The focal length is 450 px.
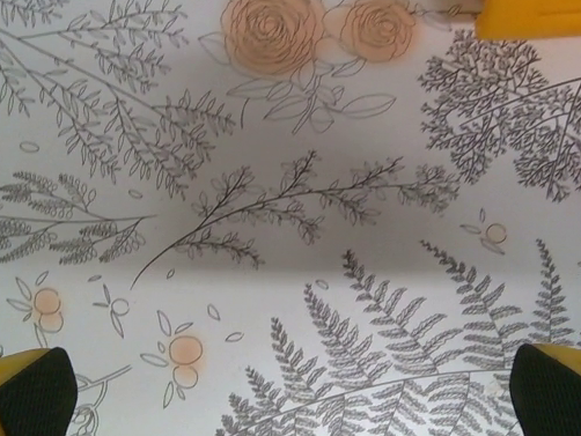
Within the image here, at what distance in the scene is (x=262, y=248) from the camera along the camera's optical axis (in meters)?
0.173

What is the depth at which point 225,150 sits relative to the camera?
174mm

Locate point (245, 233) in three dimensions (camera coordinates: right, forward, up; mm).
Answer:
(-17, 173, -6)

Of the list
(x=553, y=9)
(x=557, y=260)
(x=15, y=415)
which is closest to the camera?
(x=15, y=415)

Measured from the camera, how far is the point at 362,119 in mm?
172

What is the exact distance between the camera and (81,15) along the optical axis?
0.576 feet

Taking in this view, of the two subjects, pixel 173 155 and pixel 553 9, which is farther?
pixel 173 155

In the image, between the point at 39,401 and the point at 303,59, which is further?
the point at 303,59

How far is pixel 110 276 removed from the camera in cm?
17.5

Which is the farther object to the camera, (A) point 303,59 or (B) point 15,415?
(A) point 303,59

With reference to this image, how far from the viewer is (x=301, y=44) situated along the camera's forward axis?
17.3 centimetres

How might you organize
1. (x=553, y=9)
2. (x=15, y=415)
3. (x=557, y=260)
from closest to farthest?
(x=15, y=415) < (x=553, y=9) < (x=557, y=260)

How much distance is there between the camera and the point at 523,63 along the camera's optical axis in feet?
0.560

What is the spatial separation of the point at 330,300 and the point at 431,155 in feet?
0.219

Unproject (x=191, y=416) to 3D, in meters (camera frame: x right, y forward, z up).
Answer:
(-0.038, 0.173, -0.076)

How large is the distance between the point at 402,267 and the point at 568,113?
8.6 cm

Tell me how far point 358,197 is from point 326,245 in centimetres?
2.2

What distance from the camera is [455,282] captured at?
17.1cm

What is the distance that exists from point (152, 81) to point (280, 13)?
57 millimetres

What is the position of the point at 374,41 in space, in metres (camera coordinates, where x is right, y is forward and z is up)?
(0.032, 0.172, 0.068)

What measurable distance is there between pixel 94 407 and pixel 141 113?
116 mm

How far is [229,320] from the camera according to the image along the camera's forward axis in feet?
0.568

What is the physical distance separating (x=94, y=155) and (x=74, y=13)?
0.058 m
